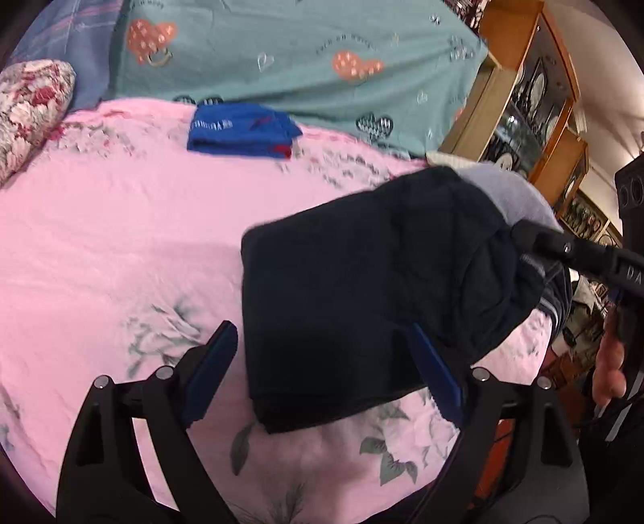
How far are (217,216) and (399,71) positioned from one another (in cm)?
75.1

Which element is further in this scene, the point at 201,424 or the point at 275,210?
the point at 275,210

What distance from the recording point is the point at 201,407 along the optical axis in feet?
0.22

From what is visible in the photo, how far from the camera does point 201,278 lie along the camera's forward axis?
21.1cm

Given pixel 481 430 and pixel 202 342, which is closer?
pixel 481 430

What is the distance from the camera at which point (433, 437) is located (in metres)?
0.15

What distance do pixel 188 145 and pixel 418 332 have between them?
45.0 centimetres

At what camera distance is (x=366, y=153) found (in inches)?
26.67

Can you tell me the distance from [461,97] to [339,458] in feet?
3.67

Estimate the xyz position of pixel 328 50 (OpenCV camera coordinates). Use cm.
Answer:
(1.8, -57.9, 51.9)

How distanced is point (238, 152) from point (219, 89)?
0.968ft

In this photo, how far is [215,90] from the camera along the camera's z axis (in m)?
0.51

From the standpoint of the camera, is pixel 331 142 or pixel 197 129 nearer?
pixel 197 129

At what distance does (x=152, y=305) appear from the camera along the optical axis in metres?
0.17

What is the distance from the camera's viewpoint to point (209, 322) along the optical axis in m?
0.18

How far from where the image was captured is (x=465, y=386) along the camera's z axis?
2.54 inches

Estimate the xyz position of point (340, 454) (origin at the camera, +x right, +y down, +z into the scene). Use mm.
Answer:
(13, 136, 130)
